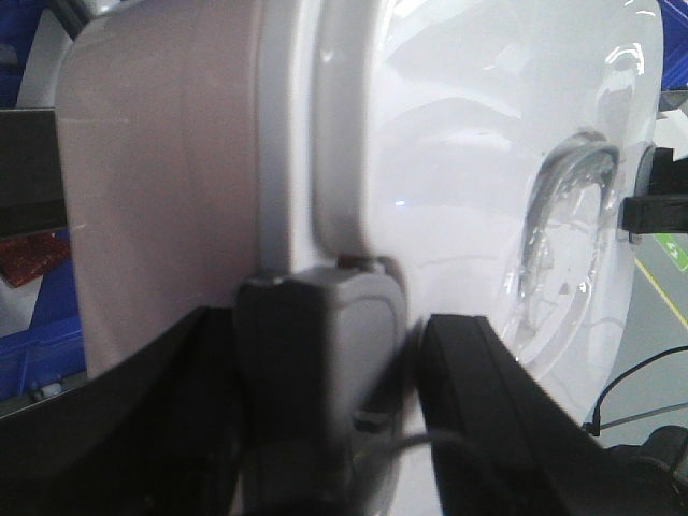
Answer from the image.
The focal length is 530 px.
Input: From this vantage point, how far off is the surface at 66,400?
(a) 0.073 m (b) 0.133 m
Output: a
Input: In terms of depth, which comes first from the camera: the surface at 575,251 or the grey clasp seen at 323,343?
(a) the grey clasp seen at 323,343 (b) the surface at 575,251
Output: a
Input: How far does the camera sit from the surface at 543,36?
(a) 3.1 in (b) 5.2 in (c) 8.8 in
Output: b
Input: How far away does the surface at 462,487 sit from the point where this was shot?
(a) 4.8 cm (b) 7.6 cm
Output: b
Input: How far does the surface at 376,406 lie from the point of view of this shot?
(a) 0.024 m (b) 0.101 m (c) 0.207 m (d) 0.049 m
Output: b
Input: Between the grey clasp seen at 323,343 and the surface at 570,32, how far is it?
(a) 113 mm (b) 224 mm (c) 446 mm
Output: a
